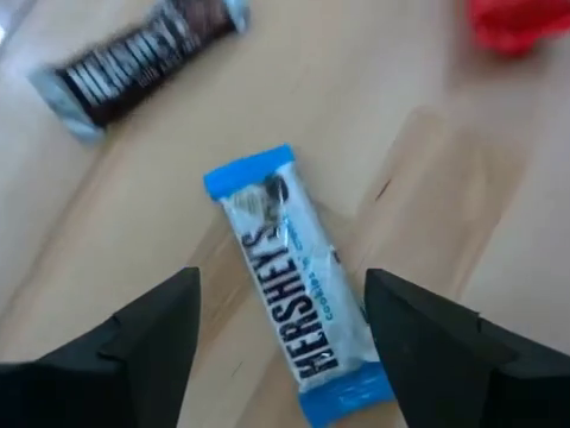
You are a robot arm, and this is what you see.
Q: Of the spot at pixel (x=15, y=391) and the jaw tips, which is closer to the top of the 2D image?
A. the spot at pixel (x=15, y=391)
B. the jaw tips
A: B
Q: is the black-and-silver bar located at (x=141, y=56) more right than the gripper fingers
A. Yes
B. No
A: B
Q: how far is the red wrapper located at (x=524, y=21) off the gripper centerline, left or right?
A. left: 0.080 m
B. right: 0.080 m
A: B
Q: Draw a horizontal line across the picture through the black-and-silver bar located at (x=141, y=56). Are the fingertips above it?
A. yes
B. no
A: B
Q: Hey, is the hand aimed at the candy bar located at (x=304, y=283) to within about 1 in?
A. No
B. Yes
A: B
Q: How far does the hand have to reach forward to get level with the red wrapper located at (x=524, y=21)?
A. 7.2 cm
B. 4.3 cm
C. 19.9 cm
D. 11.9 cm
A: B
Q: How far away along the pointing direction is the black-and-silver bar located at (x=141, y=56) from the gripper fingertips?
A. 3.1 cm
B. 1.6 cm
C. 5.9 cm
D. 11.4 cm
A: C
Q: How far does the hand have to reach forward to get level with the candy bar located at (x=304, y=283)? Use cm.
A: 1.4 cm.
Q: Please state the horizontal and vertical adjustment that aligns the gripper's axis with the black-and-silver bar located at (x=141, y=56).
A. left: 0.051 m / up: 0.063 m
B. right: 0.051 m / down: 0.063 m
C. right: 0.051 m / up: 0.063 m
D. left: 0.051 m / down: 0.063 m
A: A
